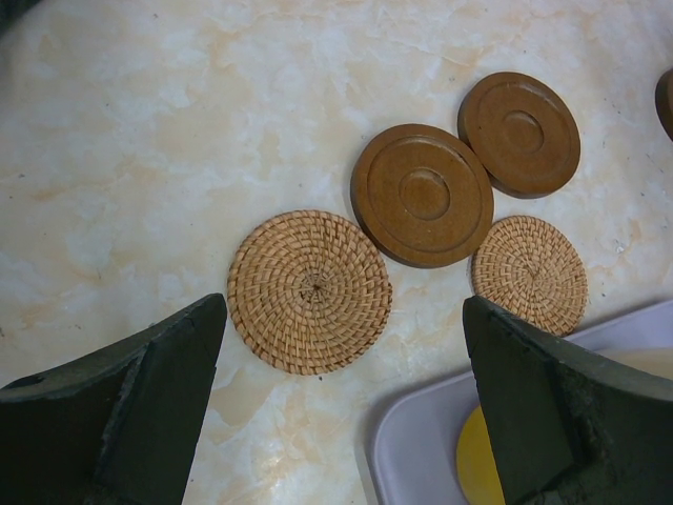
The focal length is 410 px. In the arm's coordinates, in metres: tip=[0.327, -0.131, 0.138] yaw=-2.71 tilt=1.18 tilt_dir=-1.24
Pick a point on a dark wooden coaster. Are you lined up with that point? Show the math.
Dark wooden coaster: pixel (422, 194)
Where the gripper would land, going straight down: (304, 337)
Offset right in the picture ≈ 0.083 m
Offset up in the picture ≈ 0.104 m
Picture right, in the arm's axes = (cos(yaw), sin(yaw)) = (cos(-2.71), sin(-2.71)) = (-0.908, -0.418)
Picture up, in the arm's axes = (-sin(yaw), cos(yaw)) = (0.418, -0.908)
Move = offset right × picture right + offset up × picture up = 0.083 × (-0.908, -0.418) + 0.104 × (0.418, -0.908) = (-0.032, -0.129) m
Goal = tip + move = (0.327, -0.131) + (-0.032, -0.129) = (0.295, -0.260) m
Distance to move = √((-0.032)² + (-0.129)²) = 0.133 m
Lined up (within 0.02 m)? 0.133 ≥ 0.02, so no
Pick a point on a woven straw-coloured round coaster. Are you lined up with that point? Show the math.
Woven straw-coloured round coaster: pixel (309, 297)
Where the gripper would land, going straight down: (304, 337)
Offset right in the picture ≈ 0.002 m
Offset up in the picture ≈ 0.026 m
Picture right, in the arm's axes = (cos(yaw), sin(yaw)) = (cos(-2.71), sin(-2.71)) = (-0.908, -0.418)
Picture up, in the arm's axes = (-sin(yaw), cos(yaw)) = (0.418, -0.908)
Move = offset right × picture right + offset up × picture up = 0.002 × (-0.908, -0.418) + 0.026 × (0.418, -0.908) = (0.009, -0.024) m
Goal = tip + move = (0.327, -0.131) + (0.009, -0.024) = (0.336, -0.155) m
Distance to move = √(0.009² + (-0.024)²) = 0.026 m
Lined up (within 0.02 m)? 0.026 ≥ 0.02, so no
